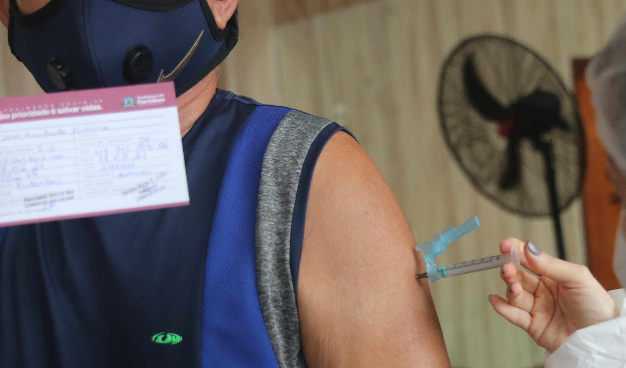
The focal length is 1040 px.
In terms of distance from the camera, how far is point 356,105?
5.32 m

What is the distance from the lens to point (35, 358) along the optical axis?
107cm

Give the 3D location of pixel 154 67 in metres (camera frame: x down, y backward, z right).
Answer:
(-0.12, -1.10, -0.16)

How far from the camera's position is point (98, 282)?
3.51 feet

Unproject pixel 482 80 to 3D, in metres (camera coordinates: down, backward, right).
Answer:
(-0.40, -3.99, 0.65)

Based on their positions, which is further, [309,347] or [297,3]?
[297,3]

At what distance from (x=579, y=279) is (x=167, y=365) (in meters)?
0.47

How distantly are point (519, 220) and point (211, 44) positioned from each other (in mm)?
3526

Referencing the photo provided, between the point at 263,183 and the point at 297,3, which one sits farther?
the point at 297,3

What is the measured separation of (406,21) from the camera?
195 inches

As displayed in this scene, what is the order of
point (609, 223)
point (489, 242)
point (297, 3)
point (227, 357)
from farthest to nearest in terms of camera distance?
1. point (297, 3)
2. point (489, 242)
3. point (609, 223)
4. point (227, 357)

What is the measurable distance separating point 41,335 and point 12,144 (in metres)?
0.24

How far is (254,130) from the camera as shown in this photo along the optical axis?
42.2 inches

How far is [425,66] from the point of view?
4.84 metres

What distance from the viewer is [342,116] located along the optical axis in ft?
17.8

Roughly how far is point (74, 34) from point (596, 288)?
0.63 m

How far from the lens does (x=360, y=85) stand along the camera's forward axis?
5285mm

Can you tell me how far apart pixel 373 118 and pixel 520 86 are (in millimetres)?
1477

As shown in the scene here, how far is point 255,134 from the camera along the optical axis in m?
1.07

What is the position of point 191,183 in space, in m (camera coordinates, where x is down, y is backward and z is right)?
(0.00, -1.06, -0.12)

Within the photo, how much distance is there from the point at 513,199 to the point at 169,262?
10.2ft

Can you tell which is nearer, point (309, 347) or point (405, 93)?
point (309, 347)

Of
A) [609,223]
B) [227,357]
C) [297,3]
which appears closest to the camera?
[227,357]
